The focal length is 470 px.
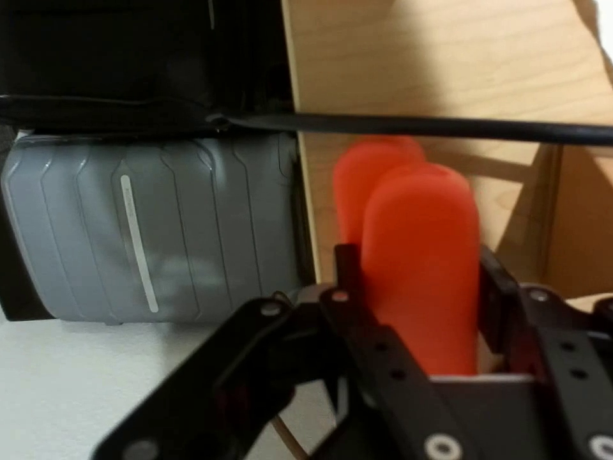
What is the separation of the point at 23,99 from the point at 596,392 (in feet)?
2.795

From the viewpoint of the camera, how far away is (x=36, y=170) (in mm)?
817

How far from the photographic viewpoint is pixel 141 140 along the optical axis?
0.817m

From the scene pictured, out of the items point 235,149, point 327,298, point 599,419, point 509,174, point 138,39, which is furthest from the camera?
point 235,149

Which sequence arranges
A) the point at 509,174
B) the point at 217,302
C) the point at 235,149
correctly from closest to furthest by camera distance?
the point at 509,174
the point at 235,149
the point at 217,302

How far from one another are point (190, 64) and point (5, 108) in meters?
0.311

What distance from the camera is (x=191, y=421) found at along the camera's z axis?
84 millimetres

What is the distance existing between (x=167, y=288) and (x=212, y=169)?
0.243 m

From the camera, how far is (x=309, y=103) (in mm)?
168

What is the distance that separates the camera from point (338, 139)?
17.1cm

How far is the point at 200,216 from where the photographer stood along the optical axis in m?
0.824

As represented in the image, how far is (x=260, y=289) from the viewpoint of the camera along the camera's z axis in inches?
34.64

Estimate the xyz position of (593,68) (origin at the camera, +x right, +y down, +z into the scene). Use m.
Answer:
(0.098, -0.056, 0.156)

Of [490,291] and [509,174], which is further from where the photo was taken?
[509,174]

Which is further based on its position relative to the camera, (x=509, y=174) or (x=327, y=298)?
(x=509, y=174)

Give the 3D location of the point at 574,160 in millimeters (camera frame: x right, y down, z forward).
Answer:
(92, -24, 157)

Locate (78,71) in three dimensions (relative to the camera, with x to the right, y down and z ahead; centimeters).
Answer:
(-33.9, -23.6, 71.6)

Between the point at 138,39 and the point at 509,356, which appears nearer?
the point at 509,356

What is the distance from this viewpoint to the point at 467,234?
13.8 centimetres

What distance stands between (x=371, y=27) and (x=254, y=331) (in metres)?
0.110

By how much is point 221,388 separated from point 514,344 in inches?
3.21

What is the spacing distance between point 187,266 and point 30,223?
27.9cm

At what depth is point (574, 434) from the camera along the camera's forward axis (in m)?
0.071
